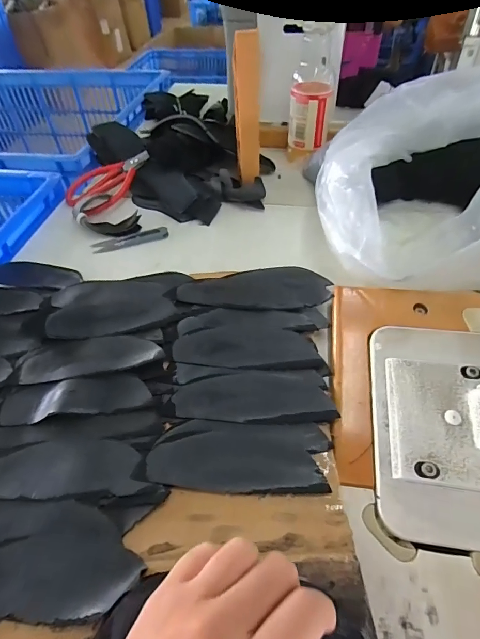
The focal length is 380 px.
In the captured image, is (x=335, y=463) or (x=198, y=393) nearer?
(x=335, y=463)

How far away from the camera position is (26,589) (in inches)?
9.84

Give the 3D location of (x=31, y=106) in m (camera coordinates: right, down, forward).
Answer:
(-0.589, -0.603, 1.070)

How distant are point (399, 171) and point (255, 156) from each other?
0.676 feet

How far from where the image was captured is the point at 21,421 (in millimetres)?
328

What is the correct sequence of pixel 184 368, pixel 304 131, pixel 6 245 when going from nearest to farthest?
pixel 184 368 < pixel 6 245 < pixel 304 131

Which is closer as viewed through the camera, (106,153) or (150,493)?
(150,493)

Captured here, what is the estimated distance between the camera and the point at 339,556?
0.840 feet

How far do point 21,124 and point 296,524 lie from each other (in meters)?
1.318

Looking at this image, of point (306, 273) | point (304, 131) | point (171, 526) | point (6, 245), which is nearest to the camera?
point (171, 526)

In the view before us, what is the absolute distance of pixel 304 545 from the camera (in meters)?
0.262

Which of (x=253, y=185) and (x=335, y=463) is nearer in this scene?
(x=335, y=463)

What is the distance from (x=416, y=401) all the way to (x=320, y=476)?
0.100 metres

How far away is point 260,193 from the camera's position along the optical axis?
22.03 inches

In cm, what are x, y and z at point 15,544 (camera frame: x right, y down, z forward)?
(-15.9, 16.0, 26.9)

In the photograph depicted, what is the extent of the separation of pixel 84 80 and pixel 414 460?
3.666ft

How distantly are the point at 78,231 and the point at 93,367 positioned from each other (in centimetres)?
24.4

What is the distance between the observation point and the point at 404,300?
15.06 inches

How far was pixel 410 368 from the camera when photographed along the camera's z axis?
326 mm

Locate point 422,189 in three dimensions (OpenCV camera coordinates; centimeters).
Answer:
(26.3, -18.7, 54.6)

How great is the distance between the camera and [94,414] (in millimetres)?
329

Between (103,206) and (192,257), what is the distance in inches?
6.92

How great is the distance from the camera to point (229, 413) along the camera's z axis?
0.322m
